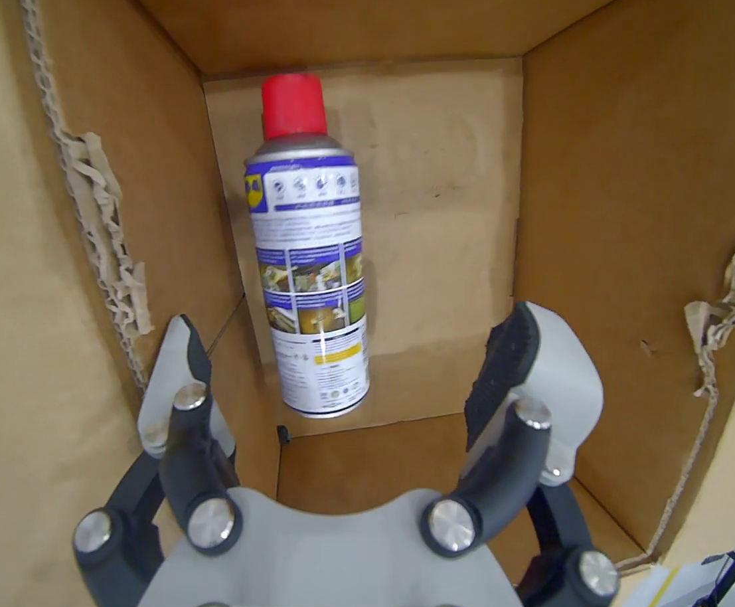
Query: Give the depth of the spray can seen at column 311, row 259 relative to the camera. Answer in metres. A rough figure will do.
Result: Roughly 0.16 meters.
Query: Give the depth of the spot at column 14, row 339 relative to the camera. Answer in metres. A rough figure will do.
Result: Roughly 0.07 meters.
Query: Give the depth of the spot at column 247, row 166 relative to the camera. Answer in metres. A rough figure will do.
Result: Roughly 0.16 meters.
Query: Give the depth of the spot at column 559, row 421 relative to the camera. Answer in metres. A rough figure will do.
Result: Roughly 0.08 meters.
